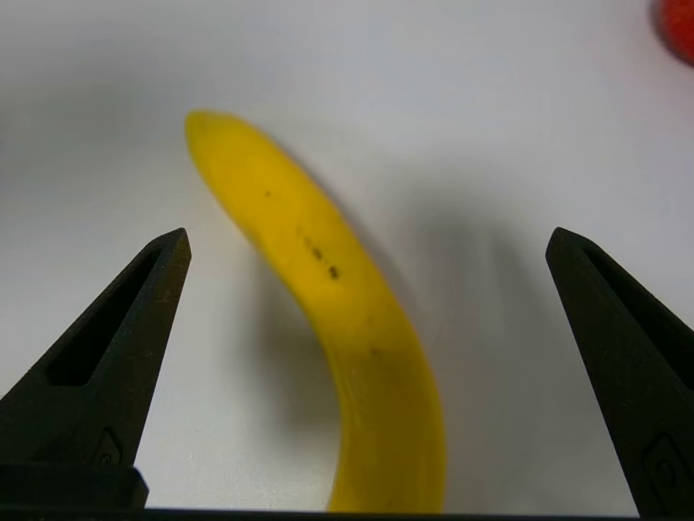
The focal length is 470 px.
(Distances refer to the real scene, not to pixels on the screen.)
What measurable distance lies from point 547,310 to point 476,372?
51 mm

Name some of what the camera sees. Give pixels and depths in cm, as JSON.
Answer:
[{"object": "banana", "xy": [330, 305], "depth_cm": 17.5}]

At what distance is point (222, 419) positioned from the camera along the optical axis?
182 mm

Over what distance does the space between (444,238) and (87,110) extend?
18.3 centimetres

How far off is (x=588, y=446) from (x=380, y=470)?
107 mm

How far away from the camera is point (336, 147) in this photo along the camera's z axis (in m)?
0.242

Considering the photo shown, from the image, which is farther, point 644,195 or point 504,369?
point 644,195

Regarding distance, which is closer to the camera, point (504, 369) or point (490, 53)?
point (504, 369)

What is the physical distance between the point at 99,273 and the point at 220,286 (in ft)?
0.166

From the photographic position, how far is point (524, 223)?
0.817ft

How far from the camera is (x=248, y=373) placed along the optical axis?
0.191 meters

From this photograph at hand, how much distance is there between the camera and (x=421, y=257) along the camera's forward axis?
0.749 feet

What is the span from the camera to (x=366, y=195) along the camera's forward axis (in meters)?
0.235

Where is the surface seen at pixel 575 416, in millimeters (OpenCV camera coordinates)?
(102, 70, 213)

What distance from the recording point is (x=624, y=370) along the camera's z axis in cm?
9.6

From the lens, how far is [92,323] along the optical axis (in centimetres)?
9.0

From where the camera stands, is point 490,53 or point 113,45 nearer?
point 113,45

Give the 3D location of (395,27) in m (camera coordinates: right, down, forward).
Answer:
(0.028, -0.139, 0.284)
